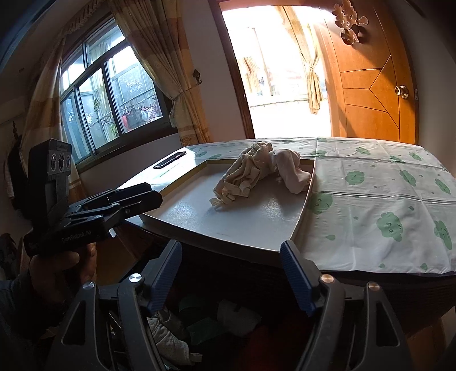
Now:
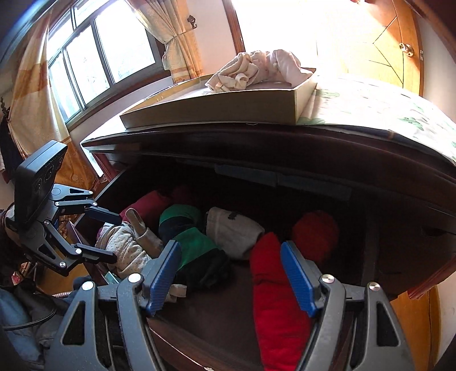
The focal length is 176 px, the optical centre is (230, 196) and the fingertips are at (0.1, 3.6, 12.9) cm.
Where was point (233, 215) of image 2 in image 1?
[238, 308]
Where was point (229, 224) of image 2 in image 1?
[234, 315]
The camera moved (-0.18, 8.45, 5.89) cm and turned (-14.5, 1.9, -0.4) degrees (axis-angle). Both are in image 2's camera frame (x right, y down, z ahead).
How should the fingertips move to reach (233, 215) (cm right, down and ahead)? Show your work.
In image 1: (238, 308)
Lens distortion: too large to triangulate
Depth ≈ 19.9 cm
Right of the camera = (x - centre x) · depth / focal length = (233 - 230) · 19.9 / 176 = 0.3 cm
Down from the camera = (y - centre y) · depth / focal length = (215 - 196) · 19.9 / 176 = 2.1 cm
From the fingertips = (right, down, depth) - fingertips = (0.3, 2.1, 19.9) - (0.1, 3.6, 12.9) = (0.2, -1.5, 7.0) cm
Would the fingertips close on that exact spot? no
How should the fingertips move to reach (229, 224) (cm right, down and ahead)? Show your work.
In image 1: (234, 315)
Lens distortion: too large to triangulate
Depth ≈ 19.5 cm
Right of the camera = (x - centre x) · depth / focal length = (229 - 230) · 19.5 / 176 = -0.1 cm
Down from the camera = (y - centre y) · depth / focal length = (224 - 196) · 19.5 / 176 = 3.1 cm
From the fingertips = (right, down, depth) - fingertips = (-0.1, 3.1, 19.5) - (0.1, 3.6, 12.9) = (-0.2, -0.5, 6.6) cm
Would the fingertips close on that exact spot? no
